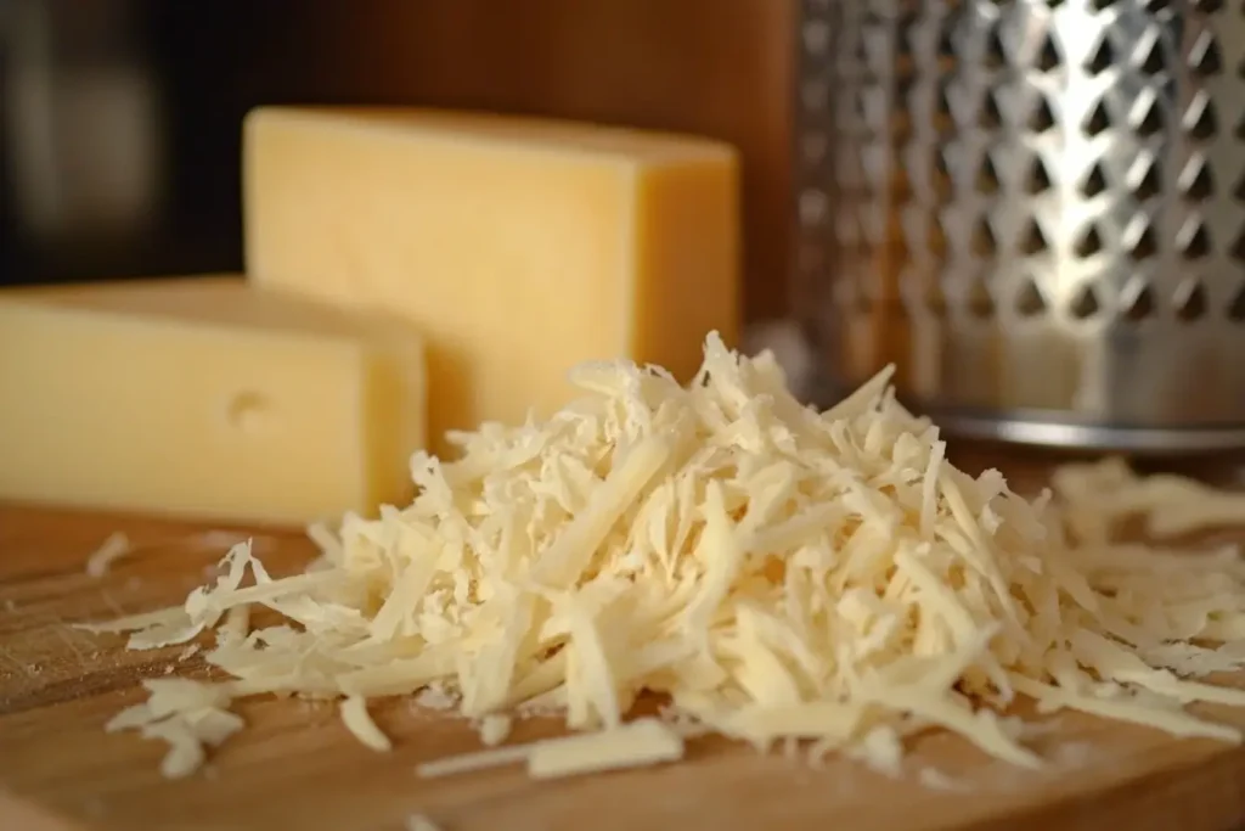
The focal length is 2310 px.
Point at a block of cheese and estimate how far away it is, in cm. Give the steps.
Position in the image: (499, 242)
Endpoints: (244, 197), (737, 279)
Size in pixels = sqrt((737 - 244)^2 + (279 - 197)^2) = 500 px
Actual size: about 9.5 cm
Distance from the camera = focal length * actual size / size in pixels = 2310 * 9.5 / 500 = 43.9 cm
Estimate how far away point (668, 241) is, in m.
0.428
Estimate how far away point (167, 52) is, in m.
0.506
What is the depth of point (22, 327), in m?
0.428
